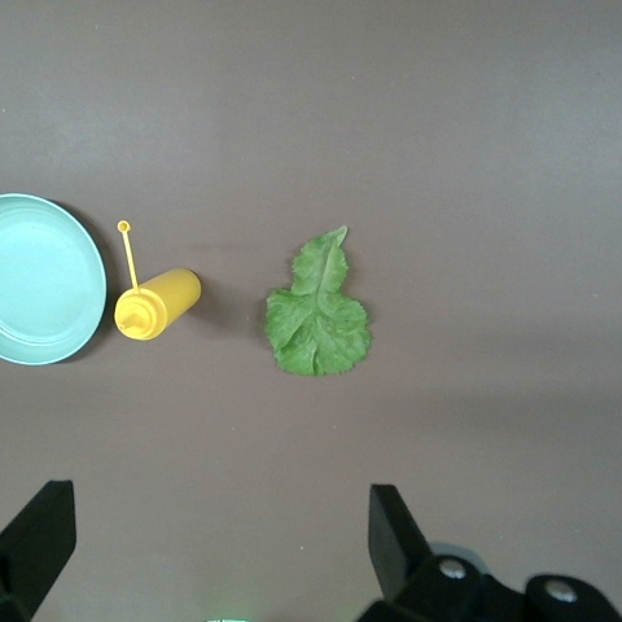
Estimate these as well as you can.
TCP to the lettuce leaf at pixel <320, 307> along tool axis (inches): 15
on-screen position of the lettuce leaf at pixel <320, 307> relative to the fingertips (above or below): above
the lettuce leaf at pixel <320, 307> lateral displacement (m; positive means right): +0.08
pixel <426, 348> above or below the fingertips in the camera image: above
